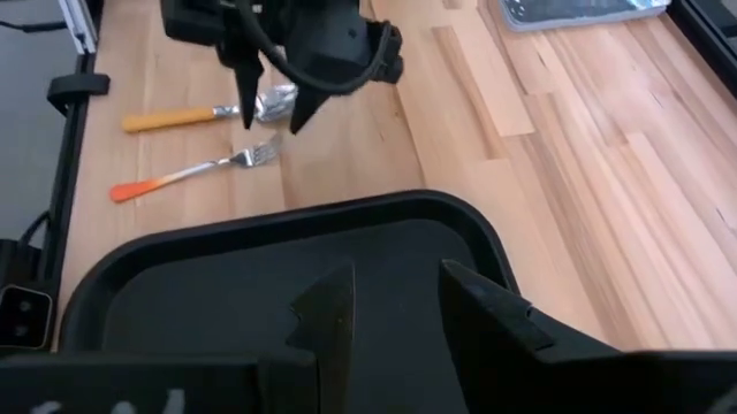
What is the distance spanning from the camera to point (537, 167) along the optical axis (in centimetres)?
38.6

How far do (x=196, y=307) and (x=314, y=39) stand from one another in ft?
0.759

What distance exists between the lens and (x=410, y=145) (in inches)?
15.44

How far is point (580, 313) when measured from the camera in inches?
12.64

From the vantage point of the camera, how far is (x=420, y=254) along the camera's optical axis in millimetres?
338

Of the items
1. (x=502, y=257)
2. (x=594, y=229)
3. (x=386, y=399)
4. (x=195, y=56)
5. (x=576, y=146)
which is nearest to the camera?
(x=386, y=399)

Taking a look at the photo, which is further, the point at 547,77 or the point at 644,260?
the point at 547,77

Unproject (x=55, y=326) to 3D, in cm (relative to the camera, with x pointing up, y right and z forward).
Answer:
(-9.5, -25.3, 29.9)

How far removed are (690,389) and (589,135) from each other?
44.0 cm

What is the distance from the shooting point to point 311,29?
0.232m

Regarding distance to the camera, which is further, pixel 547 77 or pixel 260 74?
pixel 547 77

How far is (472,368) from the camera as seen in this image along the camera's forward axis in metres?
0.082

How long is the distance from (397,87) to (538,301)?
0.270 meters

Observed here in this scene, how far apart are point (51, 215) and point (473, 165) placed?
1.345 ft

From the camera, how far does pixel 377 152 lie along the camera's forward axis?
0.387 m

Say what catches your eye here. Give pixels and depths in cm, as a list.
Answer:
- spoon [197,115]: 38.9 cm

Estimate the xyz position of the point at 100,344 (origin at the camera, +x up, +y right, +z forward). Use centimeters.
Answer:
(-10.8, -21.1, 29.2)

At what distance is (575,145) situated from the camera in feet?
1.314
